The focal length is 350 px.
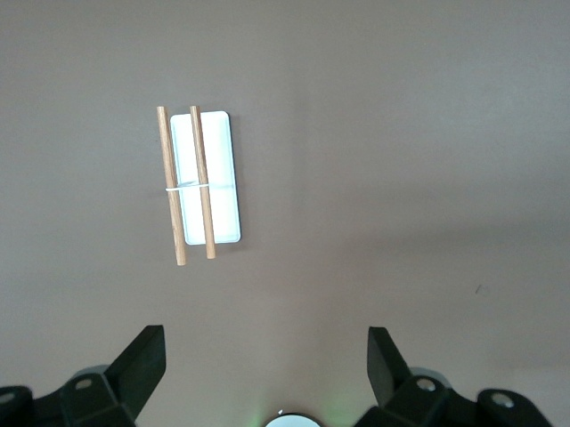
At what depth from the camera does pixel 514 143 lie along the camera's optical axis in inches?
23.90

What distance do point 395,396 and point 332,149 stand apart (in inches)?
21.75

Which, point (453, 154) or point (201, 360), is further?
point (201, 360)

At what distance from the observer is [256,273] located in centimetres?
66.7

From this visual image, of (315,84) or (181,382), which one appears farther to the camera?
(181,382)

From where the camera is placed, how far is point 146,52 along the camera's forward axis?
61.1cm

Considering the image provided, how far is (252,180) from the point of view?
0.64 m

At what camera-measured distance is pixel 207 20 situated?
598 mm

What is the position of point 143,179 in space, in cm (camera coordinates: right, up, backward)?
(-27.1, 7.2, -64.8)

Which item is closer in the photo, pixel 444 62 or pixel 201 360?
pixel 444 62

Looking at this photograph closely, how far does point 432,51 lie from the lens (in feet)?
1.93

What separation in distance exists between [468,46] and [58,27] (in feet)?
2.36

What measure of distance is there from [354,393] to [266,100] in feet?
1.96

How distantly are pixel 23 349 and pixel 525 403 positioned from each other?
0.90m

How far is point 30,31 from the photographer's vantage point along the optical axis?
614 mm

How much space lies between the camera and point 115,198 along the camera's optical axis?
657 millimetres

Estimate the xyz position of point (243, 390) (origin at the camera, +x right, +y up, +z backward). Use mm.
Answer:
(-91, -357, -709)

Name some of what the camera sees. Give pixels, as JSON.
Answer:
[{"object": "rack", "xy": [198, 181]}]
